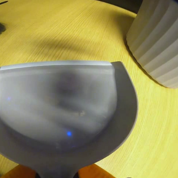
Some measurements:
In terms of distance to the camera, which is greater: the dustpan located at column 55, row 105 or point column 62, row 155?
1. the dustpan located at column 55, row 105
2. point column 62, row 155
1
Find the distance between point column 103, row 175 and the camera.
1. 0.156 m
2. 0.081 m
2
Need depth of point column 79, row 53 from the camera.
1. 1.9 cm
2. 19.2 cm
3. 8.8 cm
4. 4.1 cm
2
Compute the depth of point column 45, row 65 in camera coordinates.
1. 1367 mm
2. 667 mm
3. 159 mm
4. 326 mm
3
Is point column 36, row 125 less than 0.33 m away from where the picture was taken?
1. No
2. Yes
2
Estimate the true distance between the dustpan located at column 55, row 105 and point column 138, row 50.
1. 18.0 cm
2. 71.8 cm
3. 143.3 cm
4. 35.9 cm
1
